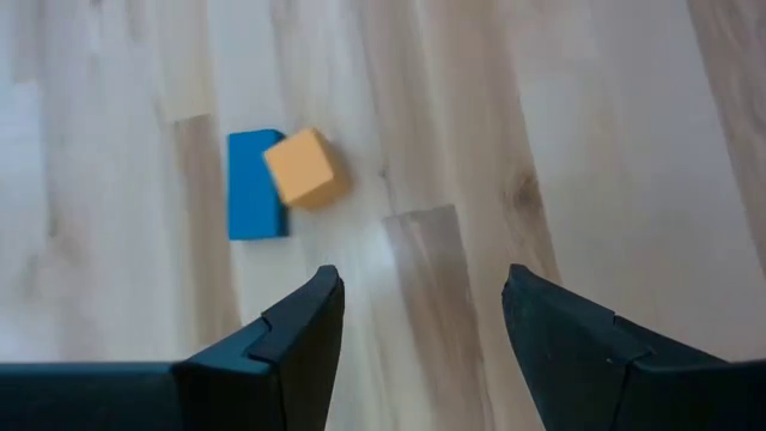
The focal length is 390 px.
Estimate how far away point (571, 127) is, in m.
0.195
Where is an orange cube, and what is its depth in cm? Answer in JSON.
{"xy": [306, 168], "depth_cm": 18.9}
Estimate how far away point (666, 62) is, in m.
0.189
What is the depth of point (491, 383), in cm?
18.9
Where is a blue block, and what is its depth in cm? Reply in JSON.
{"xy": [255, 192], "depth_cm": 21.2}
